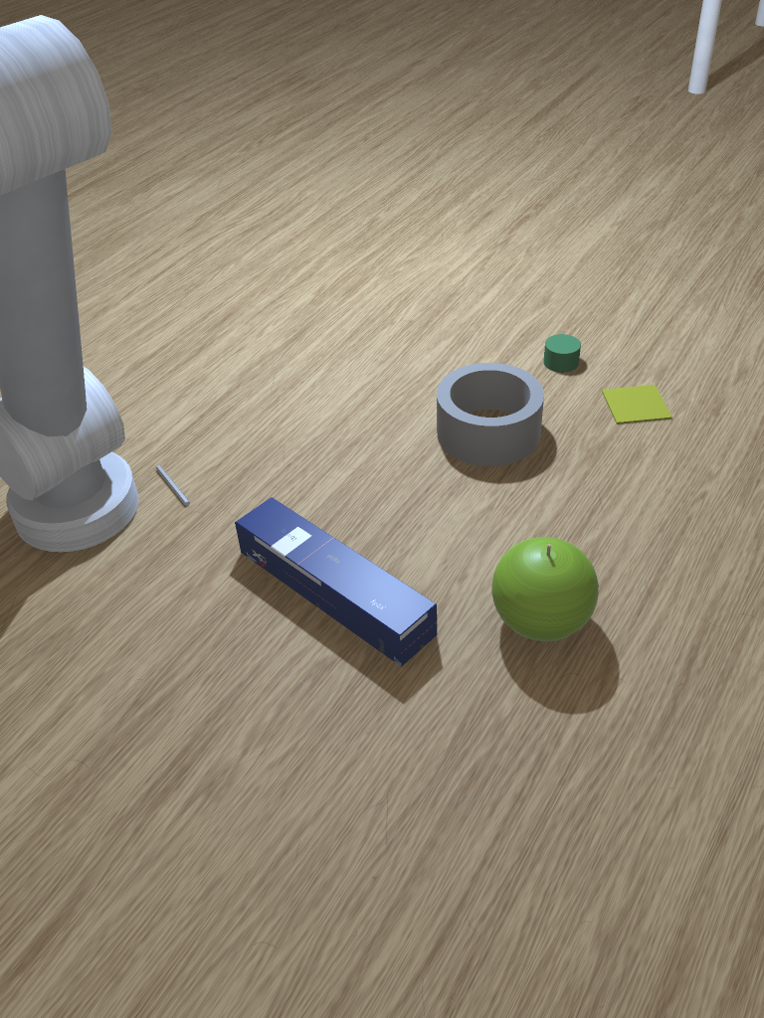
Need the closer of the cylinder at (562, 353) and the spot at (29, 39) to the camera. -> Measured from the camera, the closer of the cylinder at (562, 353) and the spot at (29, 39) is the spot at (29, 39).
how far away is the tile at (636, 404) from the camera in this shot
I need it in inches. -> Judging by eye, the tile at (636, 404) is 38.0 inches from the camera.
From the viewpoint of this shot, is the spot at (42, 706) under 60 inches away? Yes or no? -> Yes.
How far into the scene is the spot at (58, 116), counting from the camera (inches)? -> The distance from the camera to the spot at (58, 116) comes out to 22.1 inches.
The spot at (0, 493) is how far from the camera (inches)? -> The distance from the camera to the spot at (0, 493) comes out to 35.8 inches.
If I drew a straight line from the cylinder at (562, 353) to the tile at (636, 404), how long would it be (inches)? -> Straight-line distance, the cylinder at (562, 353) to the tile at (636, 404): 3.7 inches.
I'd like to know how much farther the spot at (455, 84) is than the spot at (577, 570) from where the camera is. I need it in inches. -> Behind the spot at (577, 570), at a greater camera distance, sits the spot at (455, 84), by 36.7 inches.
